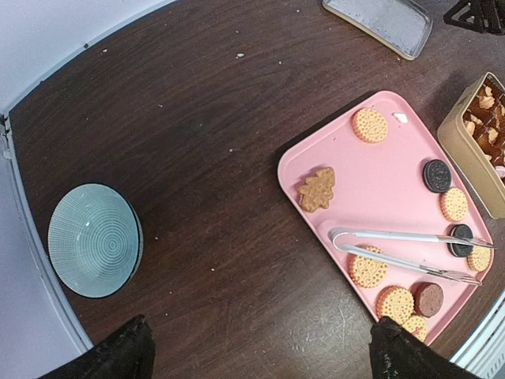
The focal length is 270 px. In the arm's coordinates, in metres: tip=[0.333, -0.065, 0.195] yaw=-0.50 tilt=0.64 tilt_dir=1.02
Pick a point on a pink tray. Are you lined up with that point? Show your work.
Pink tray: at (381, 193)
Spot straight below the gripper: (255, 283)
Gap right in the image ~ 0.153 m
Gap up in the image ~ 0.102 m
Image right, in the arm's axes = (cos(yaw), sin(yaw)) = (cos(-0.50), sin(-0.50)) = (0.878, -0.479)
Image up, in the arm's axes = (-sin(yaw), cos(yaw)) = (0.479, 0.878)
Move = gap right * image right + gap up * image up = 0.153 * (0.878, -0.479) + 0.102 * (0.479, 0.878) = (0.183, 0.016) m
New position = tip + move = (0.333, -0.065) + (0.183, 0.016) = (0.516, -0.049) m
Length of the move = sqrt(0.183**2 + 0.016**2) = 0.184 m
Lined up (within 0.02 m)? 0.184 >= 0.02, so no
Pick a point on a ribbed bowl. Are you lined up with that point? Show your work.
Ribbed bowl: at (95, 237)
Spot straight below the gripper: (255, 283)
Gap right in the image ~ -0.175 m
Gap up in the image ~ 0.042 m
Image right, in the arm's axes = (cos(yaw), sin(yaw)) = (cos(-0.50), sin(-0.50)) = (0.878, -0.479)
Image up, in the arm's axes = (-sin(yaw), cos(yaw)) = (0.479, 0.878)
Move = gap right * image right + gap up * image up = -0.175 * (0.878, -0.479) + 0.042 * (0.479, 0.878) = (-0.134, 0.121) m
New position = tip + move = (0.333, -0.065) + (-0.134, 0.121) = (0.199, 0.056) m
Length of the move = sqrt((-0.134)**2 + 0.121**2) = 0.181 m
Lined up (within 0.02 m)? 0.181 >= 0.02, so no
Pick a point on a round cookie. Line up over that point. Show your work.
Round cookie: at (368, 122)
Spot straight below the gripper: (255, 283)
Gap right in the image ~ 0.141 m
Gap up in the image ~ 0.189 m
Image right, in the arm's axes = (cos(yaw), sin(yaw)) = (cos(-0.50), sin(-0.50)) = (0.878, -0.479)
Image up, in the arm's axes = (-sin(yaw), cos(yaw)) = (0.479, 0.878)
Move = gap right * image right + gap up * image up = 0.141 * (0.878, -0.479) + 0.189 * (0.479, 0.878) = (0.214, 0.098) m
New position = tip + move = (0.333, -0.065) + (0.214, 0.098) = (0.547, 0.033) m
Length of the move = sqrt(0.214**2 + 0.098**2) = 0.235 m
Lined up before moving (within 0.02 m)? 0.235 >= 0.02, so no
